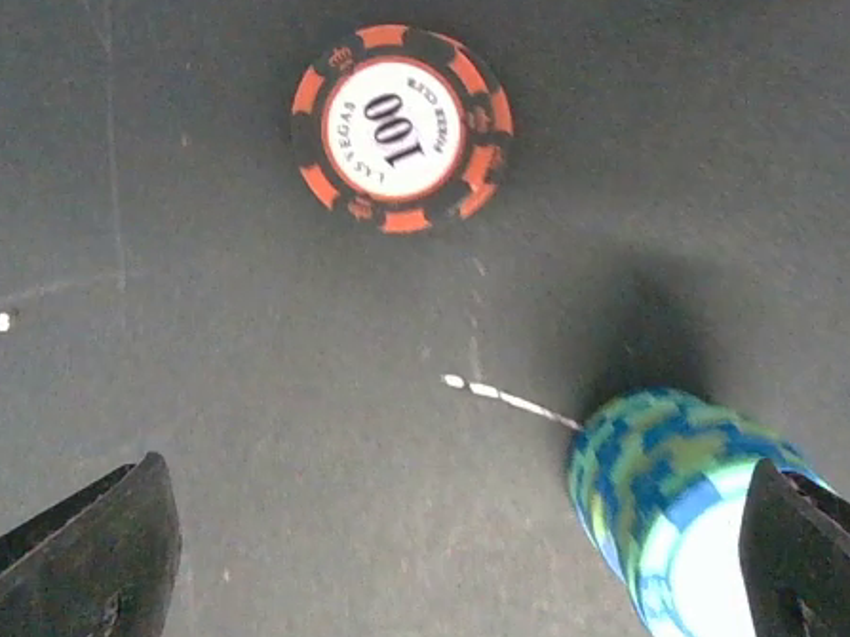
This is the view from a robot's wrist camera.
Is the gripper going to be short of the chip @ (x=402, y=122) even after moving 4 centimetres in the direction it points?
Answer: Yes
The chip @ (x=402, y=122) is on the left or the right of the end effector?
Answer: Left, judging by the image.
